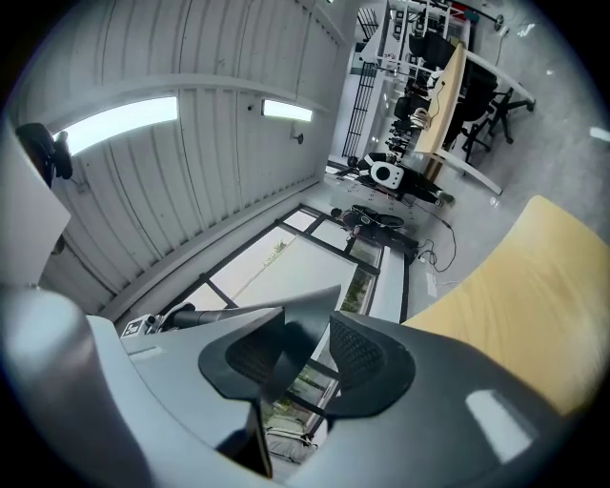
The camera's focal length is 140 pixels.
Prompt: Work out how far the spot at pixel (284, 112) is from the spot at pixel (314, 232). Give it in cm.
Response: Estimated: 207.5 cm.

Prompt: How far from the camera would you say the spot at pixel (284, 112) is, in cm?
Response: I'd estimate 160.1 cm.

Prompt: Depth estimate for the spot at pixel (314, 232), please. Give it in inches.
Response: Around 112.0 in.

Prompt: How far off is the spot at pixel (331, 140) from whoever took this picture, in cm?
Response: Around 341.4 cm.

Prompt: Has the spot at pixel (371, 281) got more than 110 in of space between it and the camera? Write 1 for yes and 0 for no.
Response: 0

